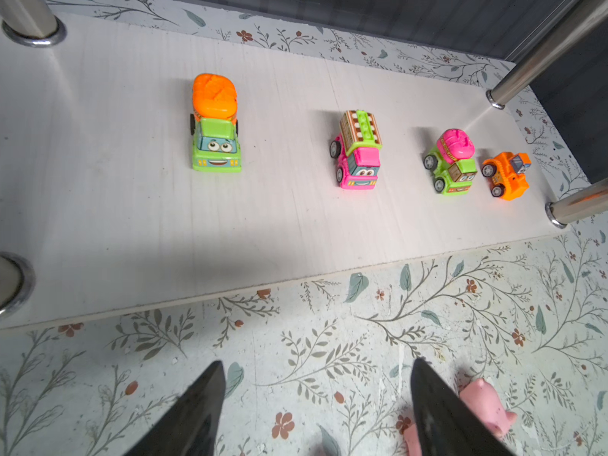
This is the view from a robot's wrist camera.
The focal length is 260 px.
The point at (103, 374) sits 17.5 centimeters from the camera.
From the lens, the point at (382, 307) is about 24.8 centimeters away.
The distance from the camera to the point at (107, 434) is 16.5 centimeters.
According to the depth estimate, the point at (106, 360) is 17.8 centimeters from the camera.
